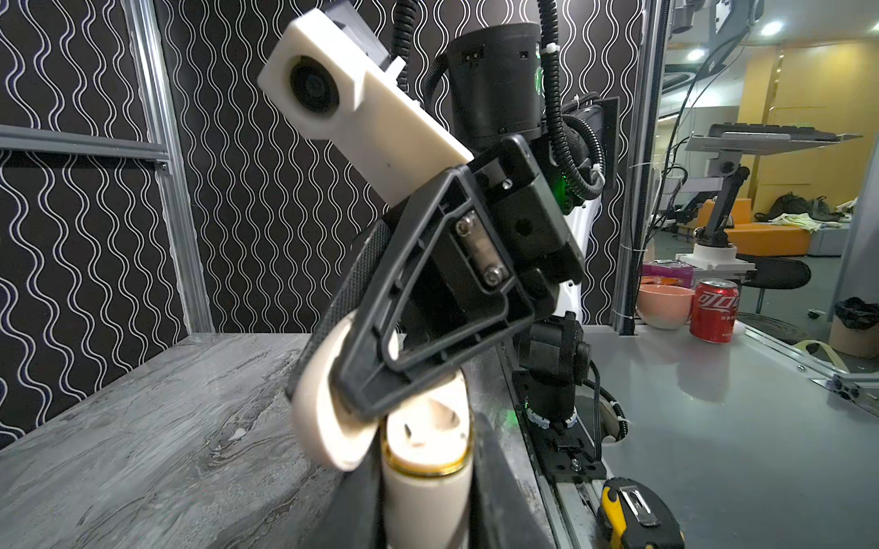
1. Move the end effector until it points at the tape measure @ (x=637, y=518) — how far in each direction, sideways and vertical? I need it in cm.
right by 18.6 cm, then down by 23.1 cm
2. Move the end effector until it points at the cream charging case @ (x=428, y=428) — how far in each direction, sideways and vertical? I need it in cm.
left by 0.0 cm, then up by 2.2 cm
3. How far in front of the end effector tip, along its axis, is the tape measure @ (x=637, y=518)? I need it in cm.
about 8.4 cm
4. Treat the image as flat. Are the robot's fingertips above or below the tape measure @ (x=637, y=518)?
above
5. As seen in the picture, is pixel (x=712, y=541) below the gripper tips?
yes
